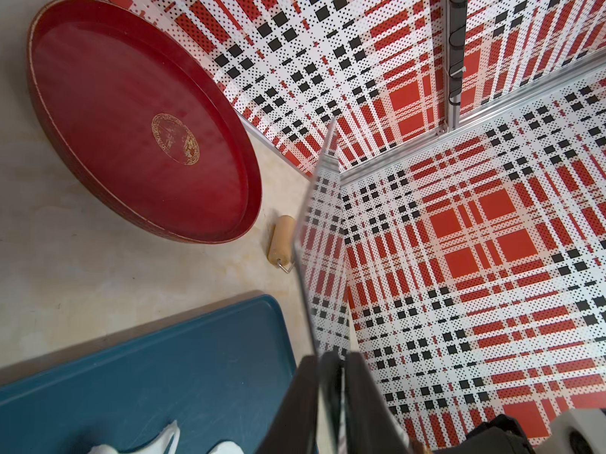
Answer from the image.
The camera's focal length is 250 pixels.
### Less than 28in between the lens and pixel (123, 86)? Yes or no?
Yes.

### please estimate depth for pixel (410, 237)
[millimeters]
About 753mm.

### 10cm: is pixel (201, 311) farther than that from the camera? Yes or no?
Yes.

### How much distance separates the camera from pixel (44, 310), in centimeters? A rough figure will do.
About 21cm.

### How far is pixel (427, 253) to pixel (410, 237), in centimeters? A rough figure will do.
About 7cm.

